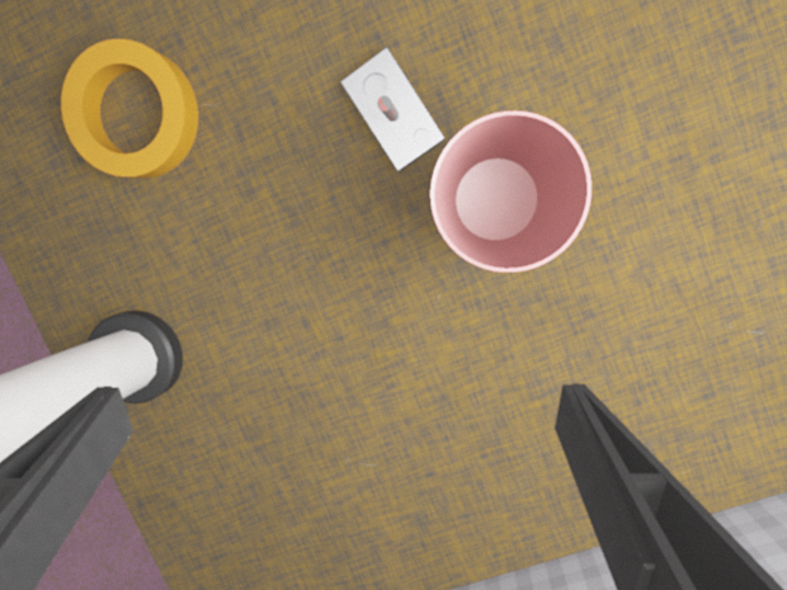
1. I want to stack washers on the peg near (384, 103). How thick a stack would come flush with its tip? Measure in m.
Approximately 0.049 m
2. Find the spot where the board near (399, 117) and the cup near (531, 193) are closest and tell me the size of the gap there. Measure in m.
Approximately 0.031 m
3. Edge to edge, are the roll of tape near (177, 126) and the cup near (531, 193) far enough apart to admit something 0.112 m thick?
Yes
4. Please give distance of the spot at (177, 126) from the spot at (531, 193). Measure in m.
Approximately 0.311 m
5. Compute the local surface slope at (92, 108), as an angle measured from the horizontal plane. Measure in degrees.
Approximately 90 degrees
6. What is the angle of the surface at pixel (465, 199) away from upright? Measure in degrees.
Approximately 90 degrees
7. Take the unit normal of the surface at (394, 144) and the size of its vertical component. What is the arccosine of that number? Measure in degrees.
Approximately 0 degrees
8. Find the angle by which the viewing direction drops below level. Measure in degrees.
Approximately 79 degrees
